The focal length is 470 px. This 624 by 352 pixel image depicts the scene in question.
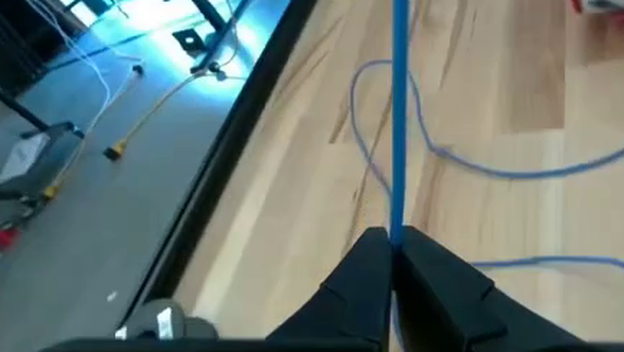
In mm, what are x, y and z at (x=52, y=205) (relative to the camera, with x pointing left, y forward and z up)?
(1369, 2533, -156)

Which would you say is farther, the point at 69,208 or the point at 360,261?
the point at 69,208

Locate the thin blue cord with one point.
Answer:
[399, 67]

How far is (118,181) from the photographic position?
2335mm

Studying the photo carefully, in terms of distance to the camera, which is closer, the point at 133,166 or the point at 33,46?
the point at 133,166

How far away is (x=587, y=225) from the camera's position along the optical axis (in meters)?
0.229

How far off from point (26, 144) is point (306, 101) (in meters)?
3.075

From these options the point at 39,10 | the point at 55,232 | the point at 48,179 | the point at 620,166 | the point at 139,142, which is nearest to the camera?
the point at 620,166

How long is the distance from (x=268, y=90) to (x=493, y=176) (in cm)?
26.4

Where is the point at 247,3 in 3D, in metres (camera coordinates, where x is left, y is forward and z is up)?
(0.417, 3.033, 1.115)

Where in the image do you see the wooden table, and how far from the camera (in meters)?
(565, 241), 0.229 meters

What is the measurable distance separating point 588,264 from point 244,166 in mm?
282

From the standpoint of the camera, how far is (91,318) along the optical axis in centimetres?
173.3

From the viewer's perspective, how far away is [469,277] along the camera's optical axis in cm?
7.6

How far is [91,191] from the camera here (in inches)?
95.11

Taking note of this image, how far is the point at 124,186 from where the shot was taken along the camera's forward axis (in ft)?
7.432

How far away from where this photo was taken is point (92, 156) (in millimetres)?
2676

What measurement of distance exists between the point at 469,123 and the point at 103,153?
8.684ft

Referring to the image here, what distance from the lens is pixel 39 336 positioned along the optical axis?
5.979ft
